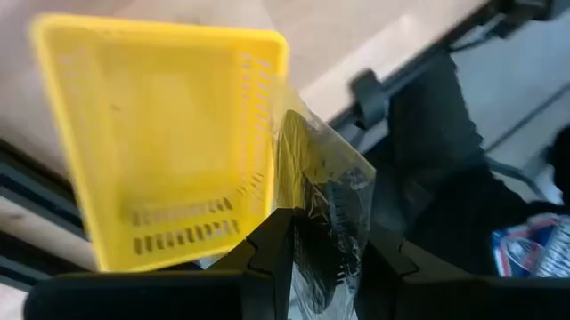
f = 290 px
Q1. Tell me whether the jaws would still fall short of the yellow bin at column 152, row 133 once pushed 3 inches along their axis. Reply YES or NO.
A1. YES.

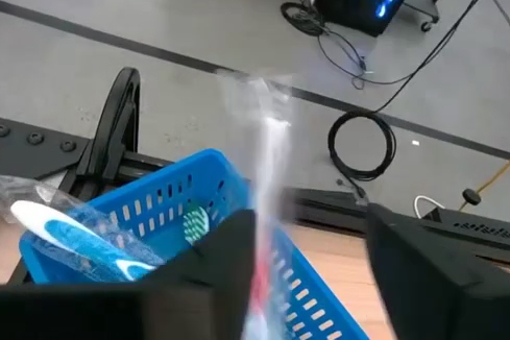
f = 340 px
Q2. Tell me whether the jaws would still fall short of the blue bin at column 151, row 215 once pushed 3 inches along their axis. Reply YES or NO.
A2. YES.

